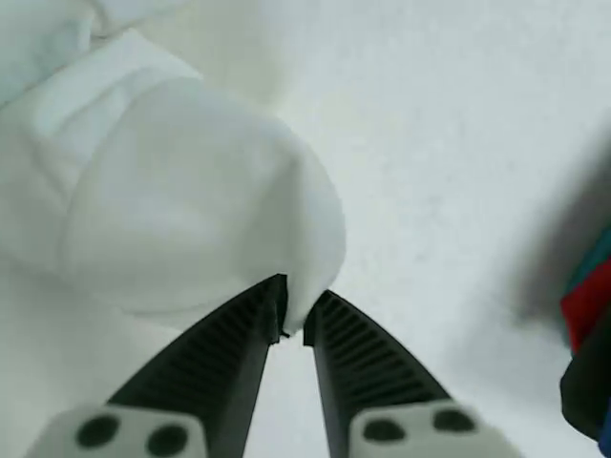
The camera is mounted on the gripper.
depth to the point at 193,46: 180 millimeters
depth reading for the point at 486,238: 207 millimeters
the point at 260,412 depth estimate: 245 millimeters
